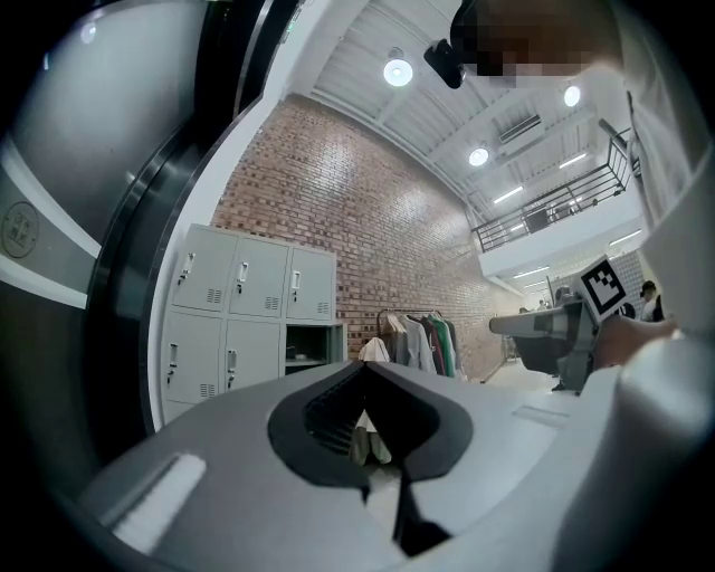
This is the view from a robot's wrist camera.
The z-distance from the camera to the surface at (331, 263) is 1.084 m.
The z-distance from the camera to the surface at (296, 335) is 0.973 m.
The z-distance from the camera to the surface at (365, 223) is 1.889 m.
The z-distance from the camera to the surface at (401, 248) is 2.109 m.
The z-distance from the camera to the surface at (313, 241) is 1.492 m.
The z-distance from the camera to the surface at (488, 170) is 2.894 m.
